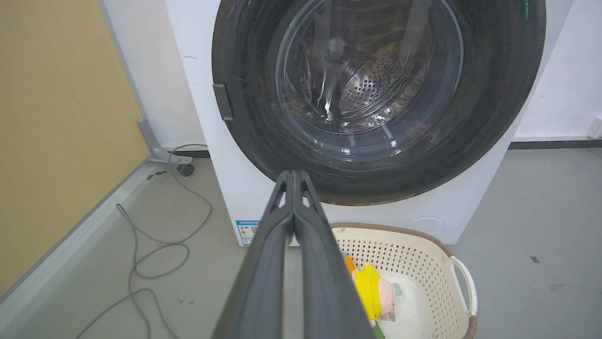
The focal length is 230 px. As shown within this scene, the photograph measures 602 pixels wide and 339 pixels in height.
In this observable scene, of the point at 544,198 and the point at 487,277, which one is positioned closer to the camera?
the point at 487,277

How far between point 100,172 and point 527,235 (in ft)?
4.687

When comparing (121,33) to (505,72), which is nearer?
(505,72)

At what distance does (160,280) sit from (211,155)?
0.433 metres

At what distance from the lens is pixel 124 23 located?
2.654ft

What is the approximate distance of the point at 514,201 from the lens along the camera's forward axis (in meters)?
0.771

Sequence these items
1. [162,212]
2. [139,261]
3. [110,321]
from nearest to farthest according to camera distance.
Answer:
[110,321]
[139,261]
[162,212]

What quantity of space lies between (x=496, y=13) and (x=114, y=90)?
1116 mm

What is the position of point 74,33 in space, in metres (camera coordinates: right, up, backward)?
(-0.707, 0.409, -0.675)

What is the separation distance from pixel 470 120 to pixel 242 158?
42.5 cm

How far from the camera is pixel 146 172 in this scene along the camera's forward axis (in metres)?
1.056

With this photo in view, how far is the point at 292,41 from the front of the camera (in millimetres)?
375

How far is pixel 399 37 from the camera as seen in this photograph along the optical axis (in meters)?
0.378

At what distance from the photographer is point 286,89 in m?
0.424

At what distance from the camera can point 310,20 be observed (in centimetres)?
35.6

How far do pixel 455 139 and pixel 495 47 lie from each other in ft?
0.489

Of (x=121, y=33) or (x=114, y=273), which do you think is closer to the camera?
(x=114, y=273)

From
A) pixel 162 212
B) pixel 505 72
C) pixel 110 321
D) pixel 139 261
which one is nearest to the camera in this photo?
pixel 505 72

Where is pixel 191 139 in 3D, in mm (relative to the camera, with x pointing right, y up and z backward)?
(-521, 118, -1099)

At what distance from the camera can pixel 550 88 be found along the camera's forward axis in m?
0.849

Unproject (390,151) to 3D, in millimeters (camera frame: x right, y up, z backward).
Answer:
(180, 24, -455)

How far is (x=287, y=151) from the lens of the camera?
44.7cm

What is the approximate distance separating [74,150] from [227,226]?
1.796 feet
